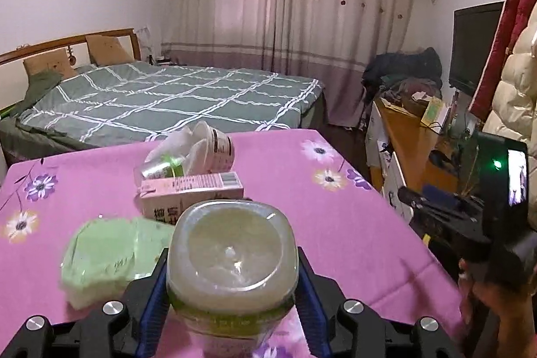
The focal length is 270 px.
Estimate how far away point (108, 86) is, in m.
1.875
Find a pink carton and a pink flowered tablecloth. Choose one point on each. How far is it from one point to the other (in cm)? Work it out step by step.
Pink carton: pixel (192, 193), depth ≈ 30.8 cm
Pink flowered tablecloth: pixel (341, 226), depth ≈ 33.4 cm
Gap across the image ≈ 19.6 cm
Depth gap = 33.4 − 30.8 = 2.6 cm
Total distance = √(gap across the image² + depth gap²) = √(19.6² + 2.6²) = 19.8 cm
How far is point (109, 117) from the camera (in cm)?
120.3
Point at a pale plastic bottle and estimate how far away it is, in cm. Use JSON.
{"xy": [231, 252], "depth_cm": 10.0}
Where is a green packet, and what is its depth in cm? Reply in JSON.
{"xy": [104, 257], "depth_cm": 21.5}
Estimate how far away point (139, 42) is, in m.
2.762
